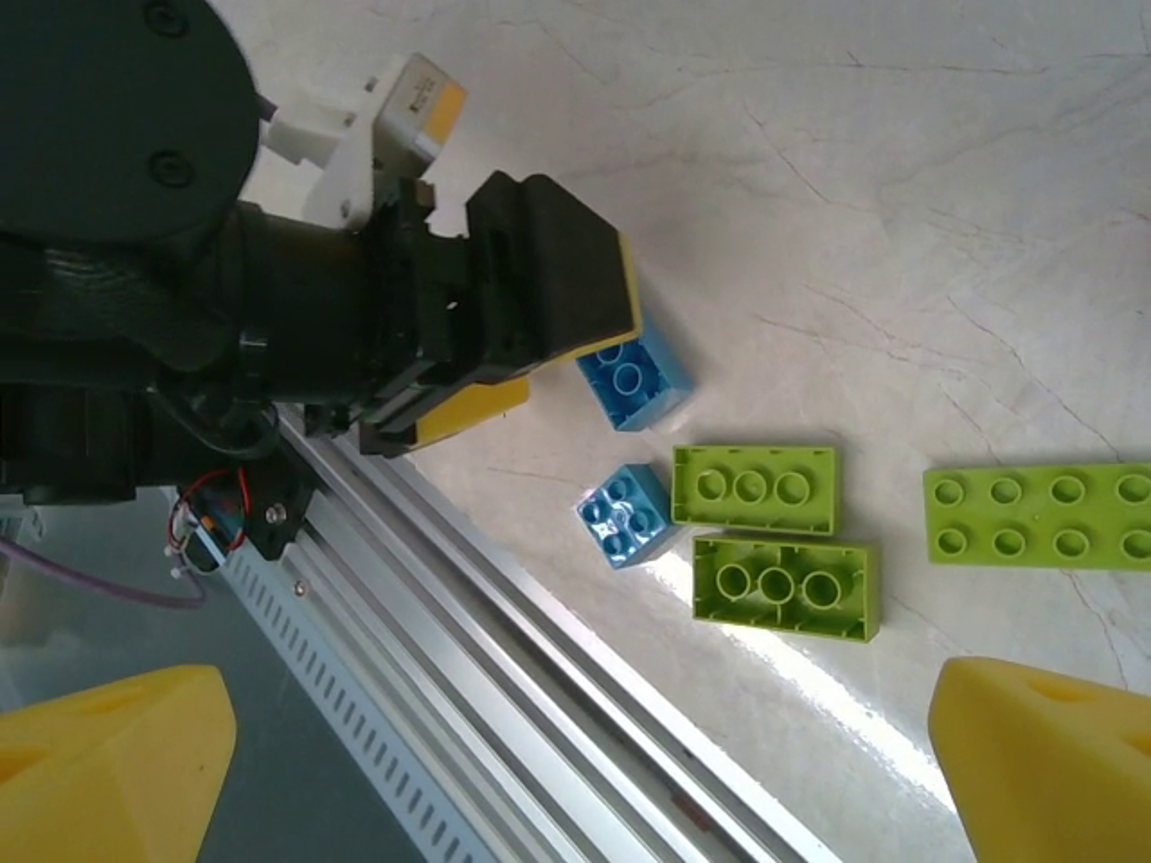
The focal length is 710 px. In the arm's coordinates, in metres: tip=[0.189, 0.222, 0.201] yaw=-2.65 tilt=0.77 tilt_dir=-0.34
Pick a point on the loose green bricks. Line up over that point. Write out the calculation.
Loose green bricks: pixel (756, 486)
Where the gripper would land: (859, 569)
Gap right in the picture ≈ -0.038 m
Gap up in the picture ≈ 0.028 m
Picture right, in the arm's axes = (cos(yaw), sin(yaw)) = (cos(-2.65), sin(-2.65)) = (-0.882, -0.472)
Picture up, in the arm's axes = (-sin(yaw), cos(yaw)) = (0.472, -0.882)
Move = gap right * picture right + gap up * picture up = -0.038 * (-0.882, -0.472) + 0.028 * (0.472, -0.882) = (0.047, -0.007) m
New position = tip + move = (0.189, 0.222) + (0.047, -0.007) = (0.236, 0.215) m
Distance to move = sqrt(0.047^2 + (-0.007)^2) = 0.048 m
Lined up already (within 0.02 m)? 0.048 >= 0.02, so no
